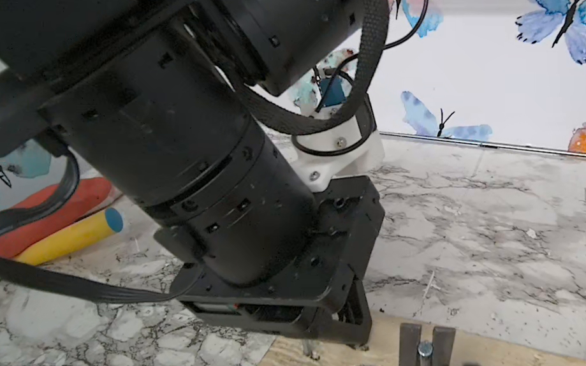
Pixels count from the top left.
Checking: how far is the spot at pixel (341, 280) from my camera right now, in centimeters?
19.3
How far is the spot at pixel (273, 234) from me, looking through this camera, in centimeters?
19.4
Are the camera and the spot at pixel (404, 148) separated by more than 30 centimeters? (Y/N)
Y
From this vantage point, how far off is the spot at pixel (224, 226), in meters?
0.183
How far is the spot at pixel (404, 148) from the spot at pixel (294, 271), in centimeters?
38.7
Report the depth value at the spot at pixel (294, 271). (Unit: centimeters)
20.2
